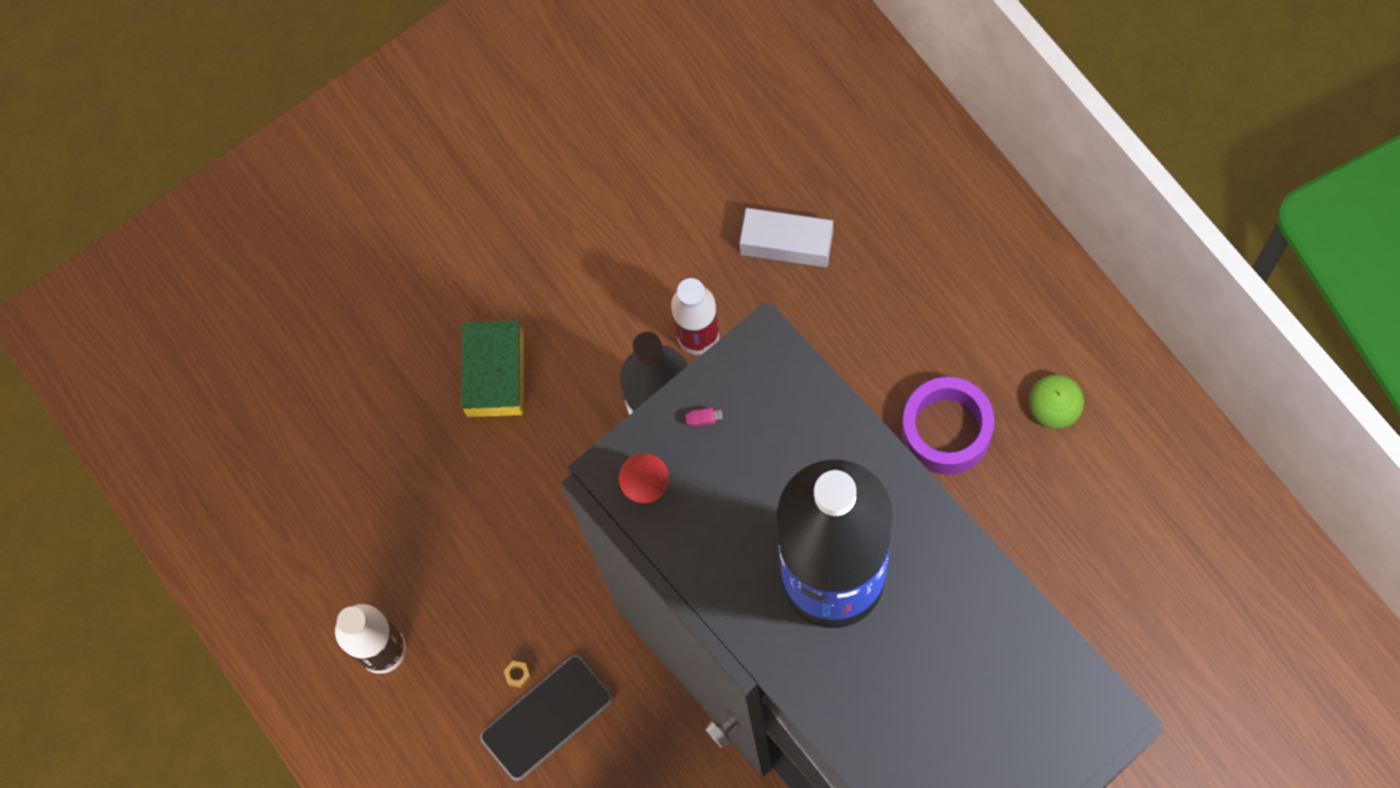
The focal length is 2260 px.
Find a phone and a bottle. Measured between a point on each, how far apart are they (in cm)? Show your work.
Phone: pixel (546, 717), depth ~ 251.3 cm
Bottle: pixel (695, 317), depth ~ 251.6 cm
Gap across the image ~ 47.5 cm
Depth gap = 251.6 - 251.3 = 0.3 cm
Total distance = sqrt(gap across the image**2 + depth gap**2) = sqrt(47.5**2 + 0.3**2) = 47.5 cm
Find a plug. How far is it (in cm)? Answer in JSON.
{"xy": [703, 417], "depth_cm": 197.5}
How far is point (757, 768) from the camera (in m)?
2.45
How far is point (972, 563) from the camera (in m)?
1.93
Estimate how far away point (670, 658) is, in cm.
237.3
